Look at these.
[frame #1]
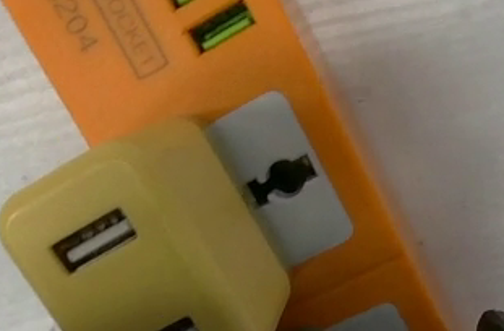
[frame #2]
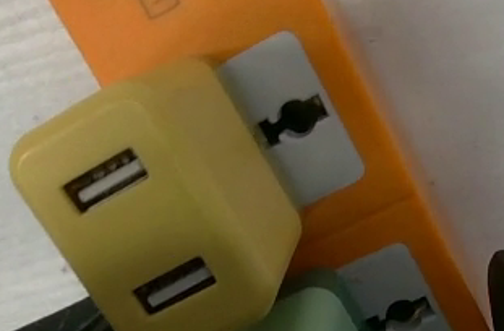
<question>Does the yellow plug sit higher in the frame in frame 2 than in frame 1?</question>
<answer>Yes</answer>
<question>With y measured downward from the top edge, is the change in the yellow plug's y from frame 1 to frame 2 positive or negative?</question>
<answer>Negative</answer>
